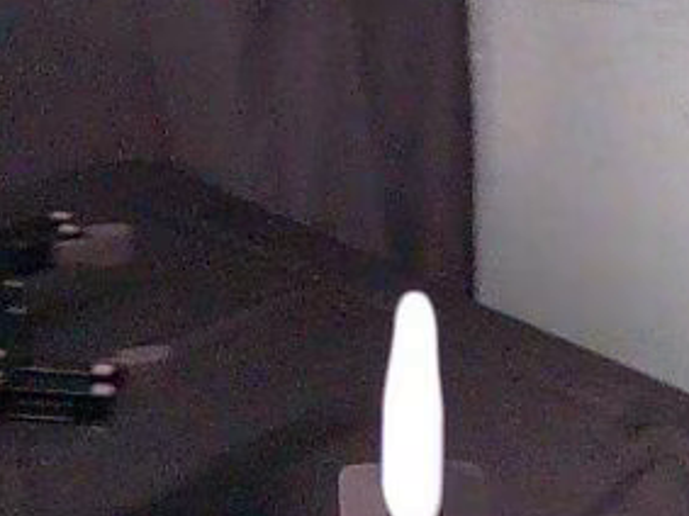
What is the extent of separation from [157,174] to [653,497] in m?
0.576

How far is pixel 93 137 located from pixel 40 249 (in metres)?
0.486

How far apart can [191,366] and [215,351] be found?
0.064 feet

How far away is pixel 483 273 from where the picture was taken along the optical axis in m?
1.050

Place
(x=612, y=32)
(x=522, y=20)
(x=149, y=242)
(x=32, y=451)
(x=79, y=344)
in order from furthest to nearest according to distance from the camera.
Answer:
(x=522, y=20) → (x=612, y=32) → (x=149, y=242) → (x=79, y=344) → (x=32, y=451)

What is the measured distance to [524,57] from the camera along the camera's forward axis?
35.80 inches

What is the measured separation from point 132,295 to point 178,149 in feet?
0.980

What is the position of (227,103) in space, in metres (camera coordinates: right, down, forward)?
(-0.114, -0.152, 0.924)

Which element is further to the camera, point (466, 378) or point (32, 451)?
point (466, 378)

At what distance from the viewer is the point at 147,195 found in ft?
2.763

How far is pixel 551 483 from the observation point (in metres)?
0.465

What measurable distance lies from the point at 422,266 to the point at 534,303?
0.398ft

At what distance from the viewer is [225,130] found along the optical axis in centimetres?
93.6

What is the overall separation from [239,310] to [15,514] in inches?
8.31

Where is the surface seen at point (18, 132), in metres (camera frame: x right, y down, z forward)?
(-0.297, -0.115, 0.864)

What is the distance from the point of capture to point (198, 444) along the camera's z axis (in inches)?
20.02

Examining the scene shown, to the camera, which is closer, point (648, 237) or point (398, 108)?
point (648, 237)

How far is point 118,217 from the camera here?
793 millimetres

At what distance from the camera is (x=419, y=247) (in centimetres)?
100.7

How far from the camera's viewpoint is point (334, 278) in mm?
673

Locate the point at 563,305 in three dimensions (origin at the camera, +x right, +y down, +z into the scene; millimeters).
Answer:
(221, 45, 979)

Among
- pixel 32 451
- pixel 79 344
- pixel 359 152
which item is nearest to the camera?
pixel 32 451

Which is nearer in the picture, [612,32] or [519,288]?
[612,32]
